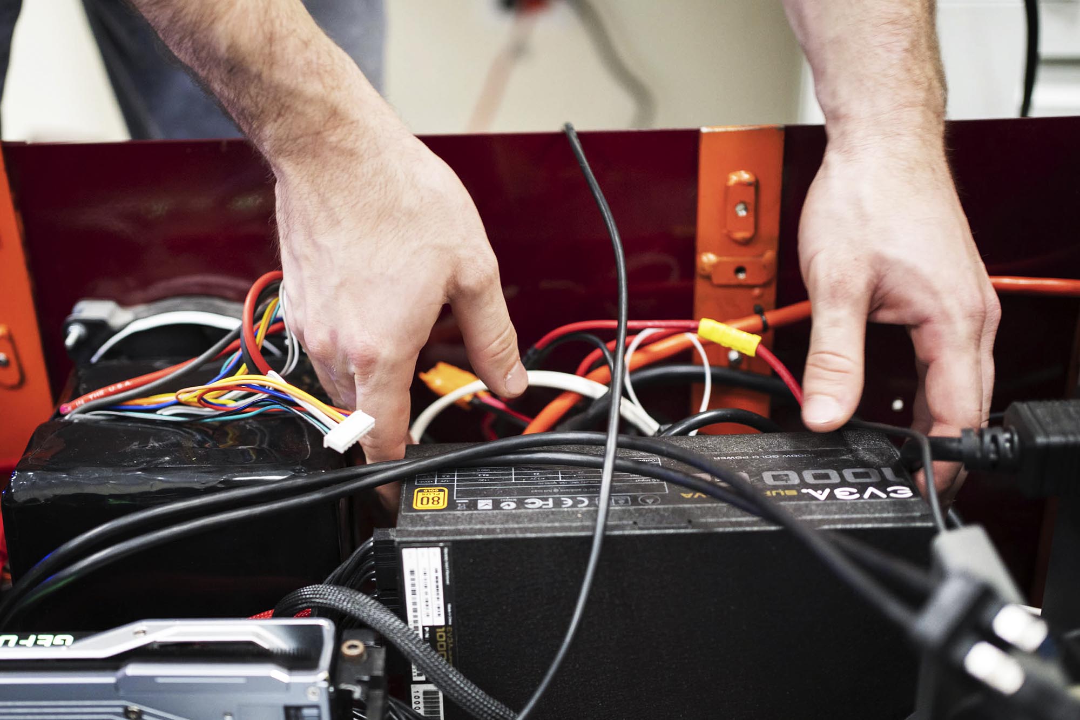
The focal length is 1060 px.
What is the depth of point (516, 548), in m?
0.327
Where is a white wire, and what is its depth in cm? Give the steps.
Pixel: (539, 381)
Edges: (418, 415), (653, 419)
Apparent span = √((653 - 418)² + (419 - 415)²) = 235 px
Physical span ≈ 9.9 cm
Depth = focal length · physical span / apparent span = 1060 · 9.9 / 235 = 44.7 cm
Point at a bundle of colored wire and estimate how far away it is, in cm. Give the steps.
Pixel: (232, 384)
Edges: (61, 408), (368, 416)
Apparent span = √((368 - 61)² + (416 - 408)²) = 307 px
Physical span ≈ 11.7 cm
Depth = focal length · physical span / apparent span = 1060 · 11.7 / 307 = 40.4 cm
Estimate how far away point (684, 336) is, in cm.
45.0
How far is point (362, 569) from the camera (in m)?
0.357
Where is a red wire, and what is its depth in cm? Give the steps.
Pixel: (150, 376)
Edges: (59, 409), (284, 327)
Apparent span = √((284 - 59)² + (409 - 327)²) = 239 px
Physical span ≈ 9.4 cm
Depth = focal length · physical span / apparent span = 1060 · 9.4 / 239 = 41.7 cm
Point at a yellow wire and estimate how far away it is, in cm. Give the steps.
Pixel: (241, 377)
Edges: (124, 403), (344, 416)
Apparent span = √((344 - 124)² + (416 - 403)²) = 220 px
Physical span ≈ 8.2 cm
Depth = focal length · physical span / apparent span = 1060 · 8.2 / 220 = 39.5 cm
